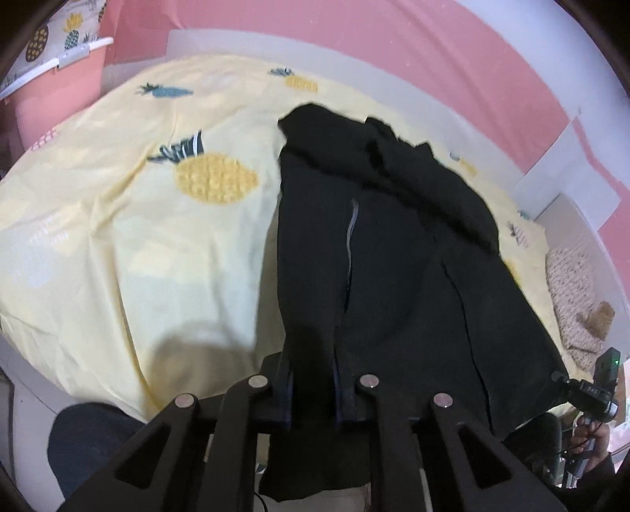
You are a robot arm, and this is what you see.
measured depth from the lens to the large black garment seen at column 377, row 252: 27 centimetres
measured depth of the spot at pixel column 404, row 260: 28 centimetres
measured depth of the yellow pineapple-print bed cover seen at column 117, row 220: 19 centimetres
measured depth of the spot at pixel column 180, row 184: 25 centimetres
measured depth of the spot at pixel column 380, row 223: 30 centimetres
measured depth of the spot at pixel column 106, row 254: 16 centimetres
